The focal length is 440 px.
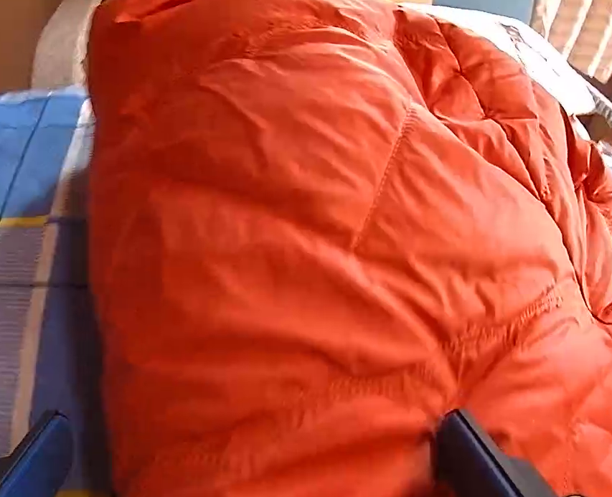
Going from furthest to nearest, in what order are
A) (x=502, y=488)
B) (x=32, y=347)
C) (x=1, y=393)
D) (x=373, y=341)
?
(x=32, y=347) → (x=1, y=393) → (x=373, y=341) → (x=502, y=488)

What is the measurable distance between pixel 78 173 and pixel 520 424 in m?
0.286

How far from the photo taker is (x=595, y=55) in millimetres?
1240

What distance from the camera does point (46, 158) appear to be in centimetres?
27.2

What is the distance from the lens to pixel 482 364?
11.8 cm

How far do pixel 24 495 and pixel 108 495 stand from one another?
0.091 metres

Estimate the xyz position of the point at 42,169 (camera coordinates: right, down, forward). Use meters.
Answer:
(-0.179, -0.059, 0.263)

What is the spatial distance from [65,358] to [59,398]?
0.021 metres

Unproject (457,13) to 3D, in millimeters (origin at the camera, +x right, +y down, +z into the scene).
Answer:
(315, -476, 765)

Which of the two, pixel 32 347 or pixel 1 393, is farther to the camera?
pixel 32 347

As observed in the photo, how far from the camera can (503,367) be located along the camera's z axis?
0.390 ft

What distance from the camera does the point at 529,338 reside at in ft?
0.406

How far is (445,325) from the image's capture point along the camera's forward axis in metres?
0.114

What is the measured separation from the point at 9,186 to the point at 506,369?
29.7 centimetres

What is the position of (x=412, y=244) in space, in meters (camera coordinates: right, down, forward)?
(0.029, -0.001, 0.120)

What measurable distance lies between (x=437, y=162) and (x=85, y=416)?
6.80 inches

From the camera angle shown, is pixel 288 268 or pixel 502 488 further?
pixel 288 268

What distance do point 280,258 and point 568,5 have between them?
155.6cm

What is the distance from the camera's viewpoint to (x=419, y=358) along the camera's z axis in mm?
109

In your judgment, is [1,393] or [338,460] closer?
[338,460]

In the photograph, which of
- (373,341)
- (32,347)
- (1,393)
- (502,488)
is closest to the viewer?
(502,488)

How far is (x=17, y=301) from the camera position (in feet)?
0.629

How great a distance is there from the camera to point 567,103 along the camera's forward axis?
809 mm
